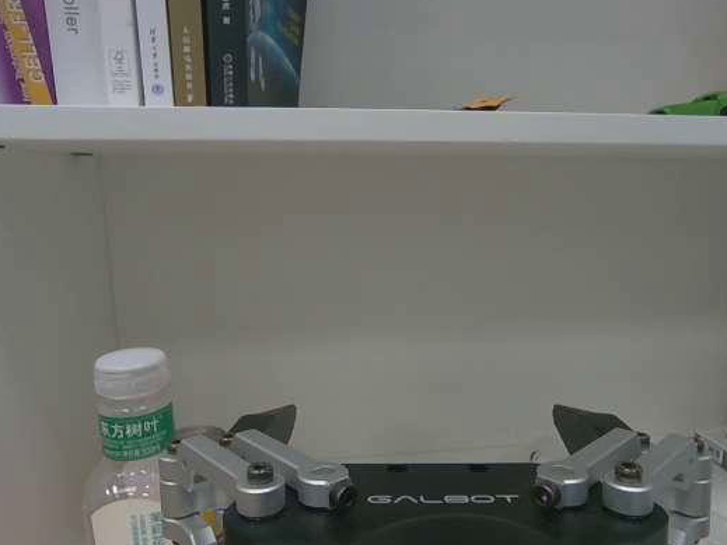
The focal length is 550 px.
Need depth of the point at x=542, y=27 from the camera.
=> 0.546 m
Pick the farther one: the small bottle at x=133, y=506 or the point at x=503, y=428.
=> the point at x=503, y=428
Which of these two is further from the camera: the point at x=105, y=418, the point at x=667, y=272?
=> the point at x=667, y=272
Which one's nearer, the point at x=385, y=215 or the point at x=129, y=478?
=> the point at x=129, y=478
How far away from the viewer does the point at x=261, y=364 sit?
=> 0.580 m
